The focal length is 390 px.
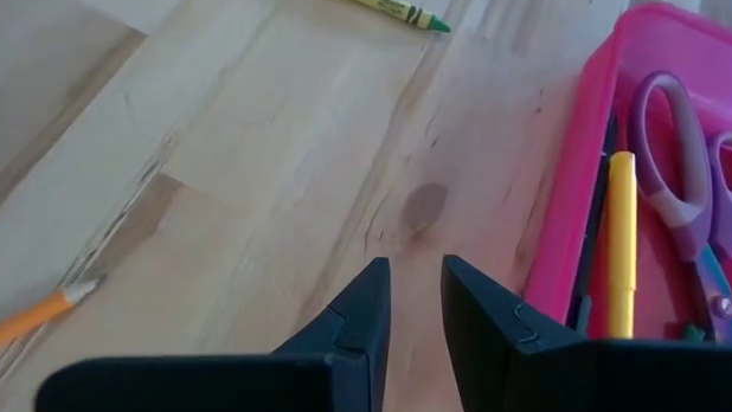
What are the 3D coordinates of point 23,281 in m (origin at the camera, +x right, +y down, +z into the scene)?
(-0.130, 0.028, 0.147)

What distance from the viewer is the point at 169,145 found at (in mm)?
170

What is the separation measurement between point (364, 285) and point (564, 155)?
0.504 feet

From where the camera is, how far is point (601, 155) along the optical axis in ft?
0.582

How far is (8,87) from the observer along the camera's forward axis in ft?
0.556

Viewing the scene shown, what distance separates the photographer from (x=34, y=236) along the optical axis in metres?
0.152

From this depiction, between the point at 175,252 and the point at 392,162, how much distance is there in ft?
0.329

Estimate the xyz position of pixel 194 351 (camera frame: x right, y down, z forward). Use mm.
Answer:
(-65, 55, 146)

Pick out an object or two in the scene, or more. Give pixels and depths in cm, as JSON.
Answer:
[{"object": "yellow pen", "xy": [621, 242], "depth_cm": 16.6}]

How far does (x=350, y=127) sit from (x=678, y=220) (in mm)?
161

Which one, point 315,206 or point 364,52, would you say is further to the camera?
point 364,52

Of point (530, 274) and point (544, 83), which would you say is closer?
point (530, 274)

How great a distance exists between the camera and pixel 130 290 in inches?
5.92

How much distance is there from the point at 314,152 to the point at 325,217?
3.1 cm

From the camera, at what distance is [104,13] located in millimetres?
186

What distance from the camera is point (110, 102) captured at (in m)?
0.173

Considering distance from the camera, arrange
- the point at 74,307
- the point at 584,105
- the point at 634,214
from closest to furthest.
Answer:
1. the point at 74,307
2. the point at 634,214
3. the point at 584,105

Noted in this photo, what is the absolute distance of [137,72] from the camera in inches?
7.02
